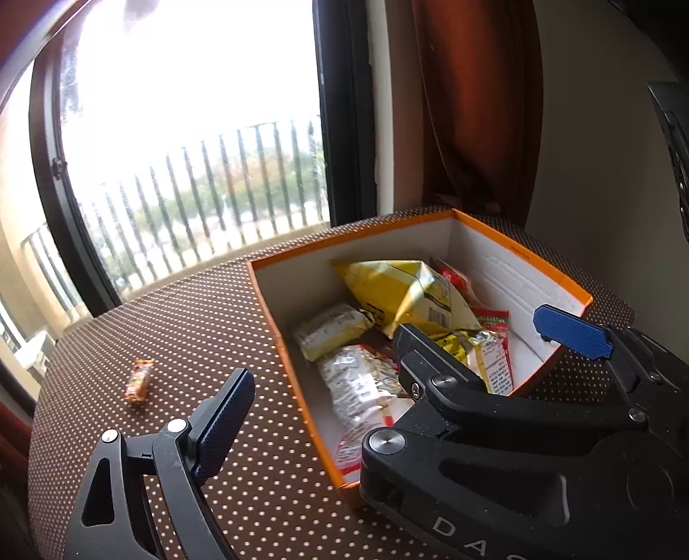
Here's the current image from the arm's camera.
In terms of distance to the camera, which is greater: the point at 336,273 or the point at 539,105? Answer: the point at 539,105
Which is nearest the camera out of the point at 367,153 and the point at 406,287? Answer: the point at 406,287
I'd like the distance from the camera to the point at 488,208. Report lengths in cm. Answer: about 56.8 cm
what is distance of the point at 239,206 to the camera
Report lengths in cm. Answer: about 57.9 cm
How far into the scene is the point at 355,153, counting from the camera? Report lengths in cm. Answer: about 57.8 cm
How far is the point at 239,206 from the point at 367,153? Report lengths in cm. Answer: about 33.2 cm
